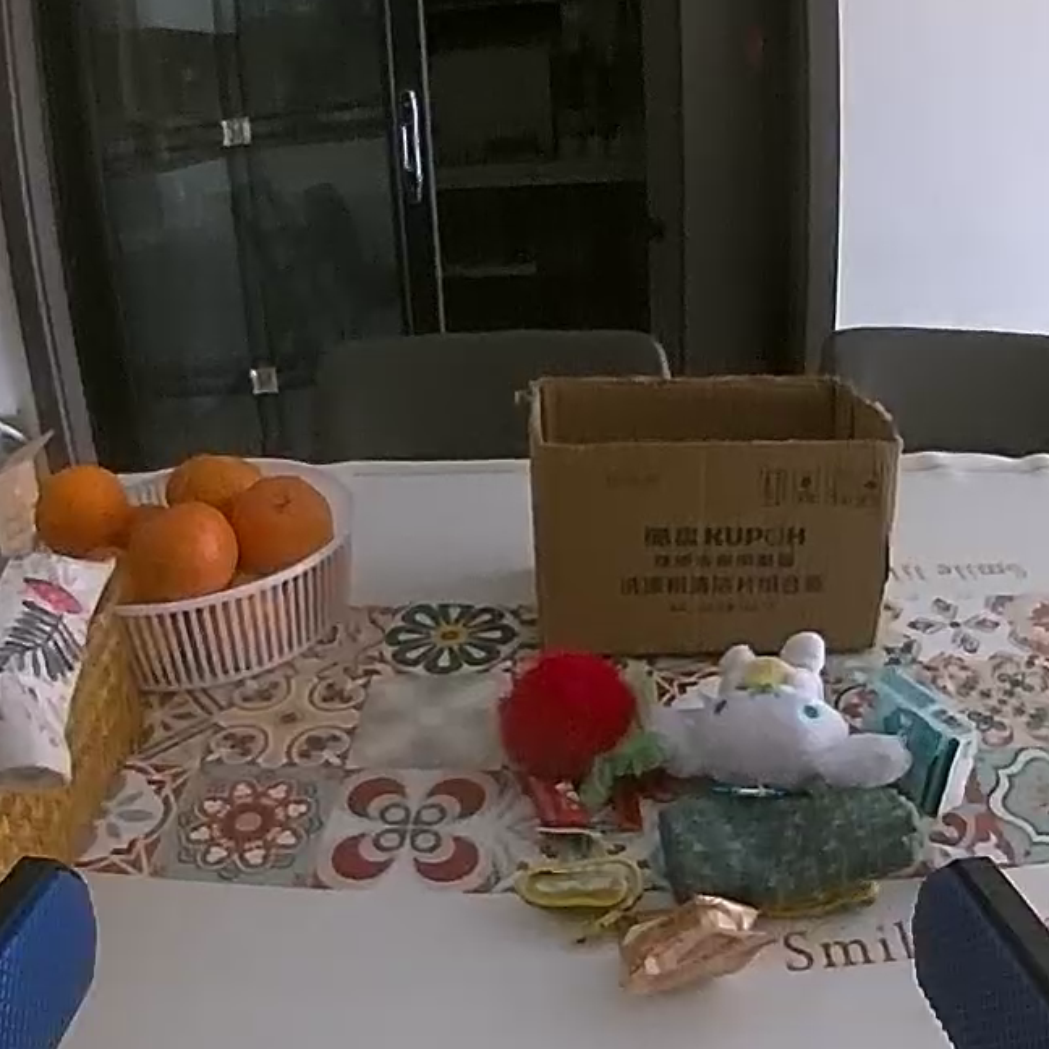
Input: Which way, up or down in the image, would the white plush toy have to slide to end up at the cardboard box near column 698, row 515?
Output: Up.
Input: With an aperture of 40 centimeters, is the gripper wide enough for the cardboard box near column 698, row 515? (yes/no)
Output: Yes.
